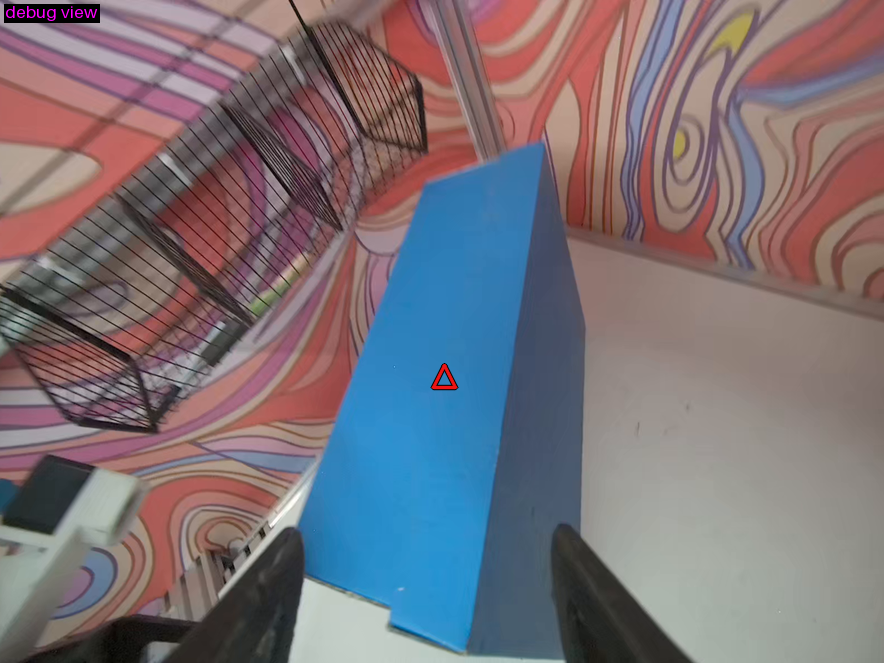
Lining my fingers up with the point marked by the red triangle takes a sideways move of 6 mm to the right.
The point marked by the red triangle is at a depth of 194 mm.
